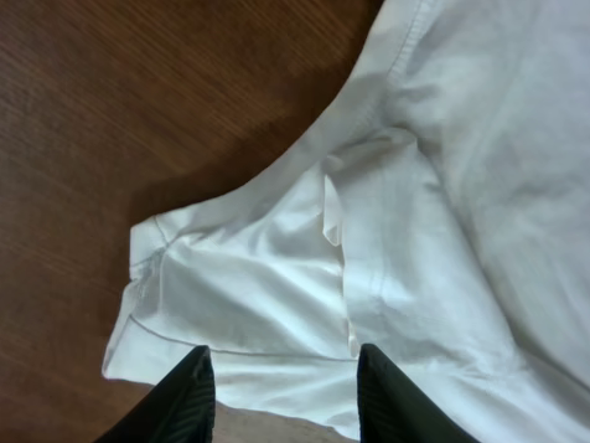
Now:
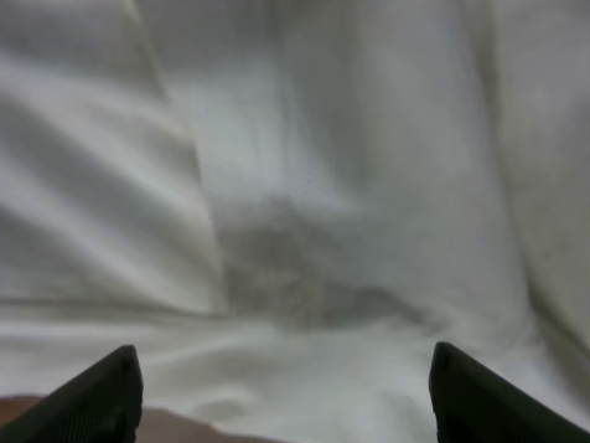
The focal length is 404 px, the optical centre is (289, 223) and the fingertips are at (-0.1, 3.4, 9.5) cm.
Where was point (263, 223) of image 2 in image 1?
[370, 309]
